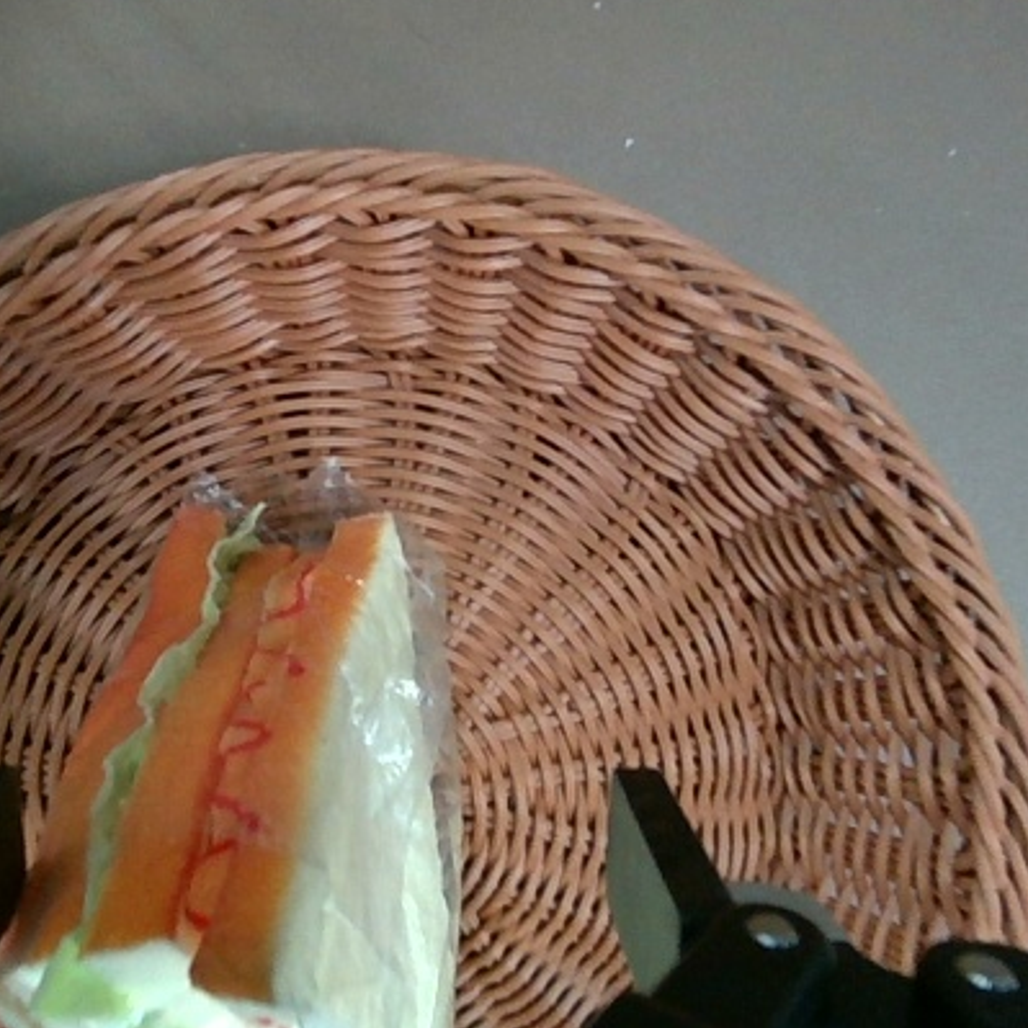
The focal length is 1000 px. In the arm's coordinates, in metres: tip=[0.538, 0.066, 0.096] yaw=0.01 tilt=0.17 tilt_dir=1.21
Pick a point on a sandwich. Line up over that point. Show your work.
Sandwich: at (251, 807)
Spot straight below the gripper: (324, 789)
Offset right in the picture ≈ -0.010 m
Offset up in the picture ≈ 0.004 m
Picture right, in the arm's axes = (cos(yaw), sin(yaw)) = (cos(0.01), sin(0.01)) = (1.000, 0.010)
Picture up, in the arm's axes = (-sin(yaw), cos(yaw)) = (-0.010, 1.000)
Move = offset right × picture right + offset up × picture up = -0.010 × (1.000, 0.010) + 0.004 × (-0.010, 1.000) = (-0.010, 0.004) m
Target = tip + move = (0.538, 0.066) + (-0.010, 0.004) = (0.528, 0.070) m
Length of the move = √((-0.010)² + 0.004²) = 0.011 m
Already lined up (within 0.02 m)? 0.011 < 0.02, so yes
